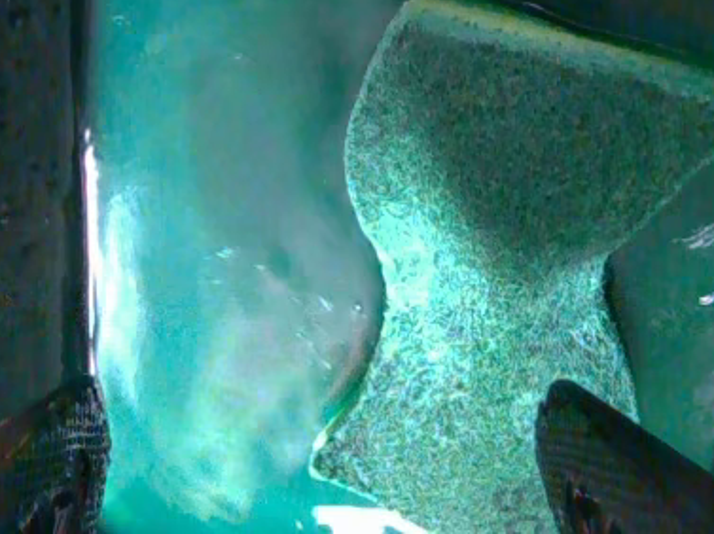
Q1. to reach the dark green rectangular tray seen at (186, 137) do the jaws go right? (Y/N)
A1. N.

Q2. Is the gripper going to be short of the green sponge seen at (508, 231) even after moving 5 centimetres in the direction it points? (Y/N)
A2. N.

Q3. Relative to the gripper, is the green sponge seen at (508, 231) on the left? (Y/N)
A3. N.

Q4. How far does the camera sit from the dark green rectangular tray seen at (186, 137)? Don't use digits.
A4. Sixteen centimetres.

